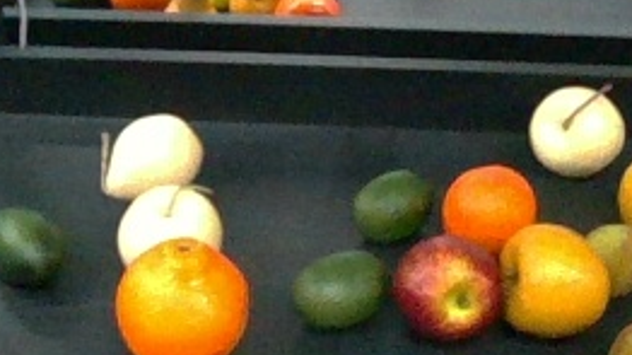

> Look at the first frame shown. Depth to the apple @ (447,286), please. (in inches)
about 28.0 inches
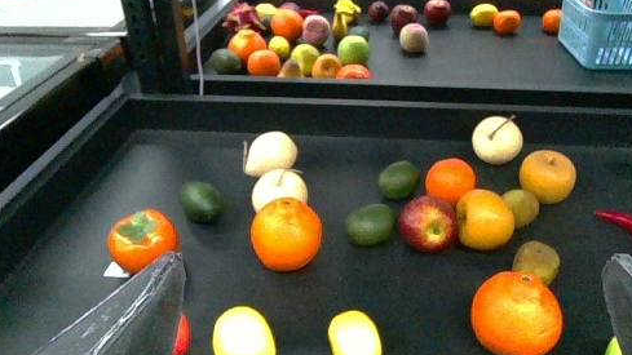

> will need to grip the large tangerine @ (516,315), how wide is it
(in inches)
about 3.9 inches
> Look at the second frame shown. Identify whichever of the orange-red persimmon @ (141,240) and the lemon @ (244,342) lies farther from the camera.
the orange-red persimmon
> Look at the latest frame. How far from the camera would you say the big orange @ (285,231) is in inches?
about 26.4 inches
